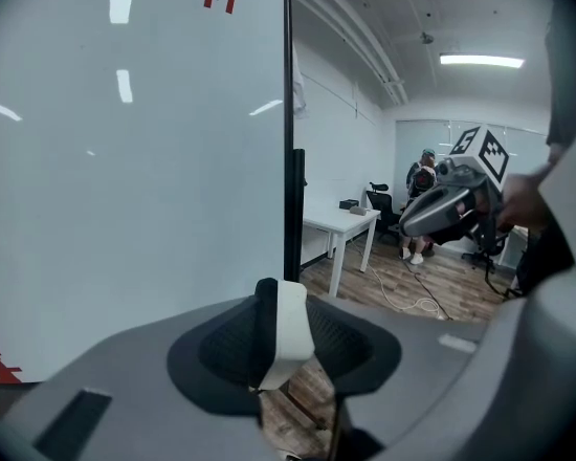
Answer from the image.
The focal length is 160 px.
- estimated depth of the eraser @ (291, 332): 8.9 centimeters
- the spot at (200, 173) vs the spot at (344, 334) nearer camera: The spot at (344, 334)
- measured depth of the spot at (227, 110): 16.4 centimeters
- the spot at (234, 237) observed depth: 22.6 centimeters
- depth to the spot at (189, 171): 15.8 centimeters
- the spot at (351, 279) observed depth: 173.3 centimeters
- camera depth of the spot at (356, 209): 151.0 centimeters
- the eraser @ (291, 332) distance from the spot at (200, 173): 18.9 centimeters
